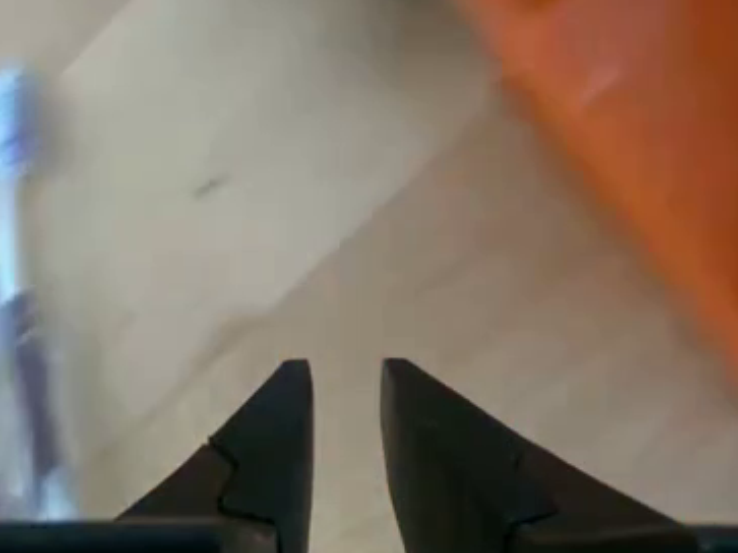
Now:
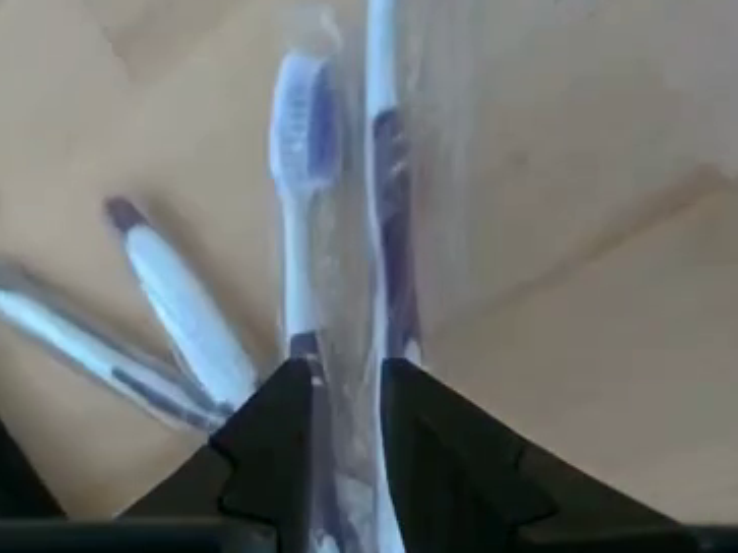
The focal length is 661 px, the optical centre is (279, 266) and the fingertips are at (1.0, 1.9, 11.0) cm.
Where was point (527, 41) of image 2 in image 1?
[112, 237]
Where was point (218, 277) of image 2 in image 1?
out of view
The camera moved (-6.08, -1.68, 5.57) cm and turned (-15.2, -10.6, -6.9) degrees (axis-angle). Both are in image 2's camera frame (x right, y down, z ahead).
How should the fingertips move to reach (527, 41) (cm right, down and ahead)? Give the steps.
In image 1: (112, 237)
Lens distortion: small
With the camera's turn undone = (112, 237) rotated by (15.2, 10.6, 6.9) degrees = (248, 45)
Parallax in x = 248 − 527 = -279 px
Pixels from centre = 248 − 279 = -31 px
Depth = (focal length × move right − pixels from centre × move ahead) / parallax = (661 × (-6.08) − (-31) × 5.57) / (-279) = (-4018.88 − (-172.67)) / (-279) = -3846.21 / (-279) = 13.8 cm
Right of the camera = (x − centre x) × depth / focal length = (527 − 279) × 13.8 / 661 = 5.2 cm
Down from the camera = (y − centre y) × depth / focal length = (41 − 266) × 13.8 / 661 = -4.7 cm
Offset = (right, down, depth) − fingertips = (5.2, -4.7, 13.8) − (1.0, 1.9, 11.0) = (4.2, -6.6, 2.8) cm
Between the fingers? no
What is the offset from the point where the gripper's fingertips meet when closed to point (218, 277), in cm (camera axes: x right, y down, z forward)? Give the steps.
In image 1: out of view, so can't triangulate
Depth ≈ 17.3 cm
Right of the camera = (x − centre x) × depth / focal length = (218 − 279) × 17.3 / 661 = -1.6 cm
Down from the camera = (y − centre y) × depth / focal length = (277 − 266) × 17.3 / 661 = 0.3 cm
Offset = (right, down, depth) − fingertips = (-1.6, 0.3, 17.3) − (1.0, 1.9, 11.0) = (-2.6, -1.6, 6.3) cm
Between the fingers? no
